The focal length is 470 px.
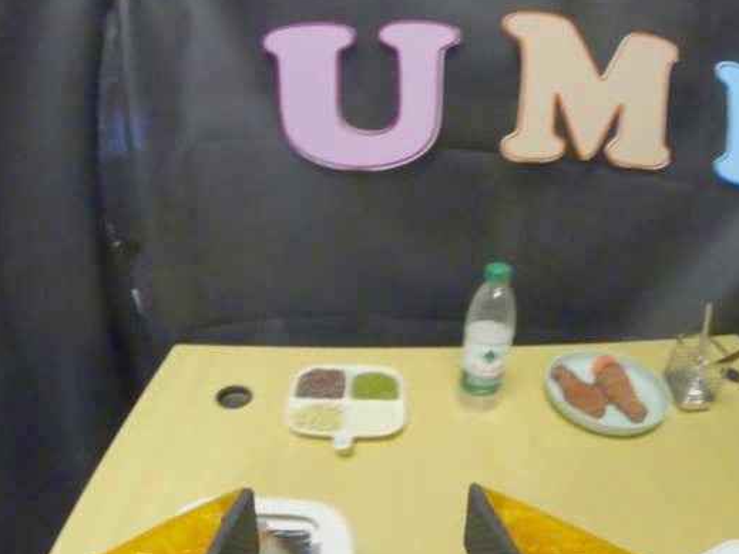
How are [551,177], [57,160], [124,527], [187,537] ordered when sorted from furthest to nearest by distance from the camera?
[551,177], [57,160], [124,527], [187,537]

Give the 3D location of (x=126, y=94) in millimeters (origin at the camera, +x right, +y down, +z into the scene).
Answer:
(-428, -382, 692)

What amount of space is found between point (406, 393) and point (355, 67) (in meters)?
0.617

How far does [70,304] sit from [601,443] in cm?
85.9

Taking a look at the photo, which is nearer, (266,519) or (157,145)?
(266,519)

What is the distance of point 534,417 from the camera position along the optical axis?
60.1 centimetres

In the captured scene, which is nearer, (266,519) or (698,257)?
(266,519)

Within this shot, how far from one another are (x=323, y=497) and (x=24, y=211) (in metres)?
0.660

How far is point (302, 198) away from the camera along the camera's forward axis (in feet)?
2.681

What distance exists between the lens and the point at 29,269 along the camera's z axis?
1.983ft

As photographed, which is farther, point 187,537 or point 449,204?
point 449,204

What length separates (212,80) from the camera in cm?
72.4

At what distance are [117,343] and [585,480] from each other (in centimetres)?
82.3

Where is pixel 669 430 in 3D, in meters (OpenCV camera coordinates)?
(0.437, 0.244, 0.539)

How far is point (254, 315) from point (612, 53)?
912mm

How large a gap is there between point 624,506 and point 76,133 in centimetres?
101.1

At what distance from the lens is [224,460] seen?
1.695 feet

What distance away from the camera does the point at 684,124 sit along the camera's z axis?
0.729 m

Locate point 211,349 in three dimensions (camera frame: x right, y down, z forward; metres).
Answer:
(-0.285, 0.146, 0.796)

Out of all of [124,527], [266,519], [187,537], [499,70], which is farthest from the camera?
[499,70]

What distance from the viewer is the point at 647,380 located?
0.638 metres

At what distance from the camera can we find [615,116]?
73.8 centimetres

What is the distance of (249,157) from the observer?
0.784 m
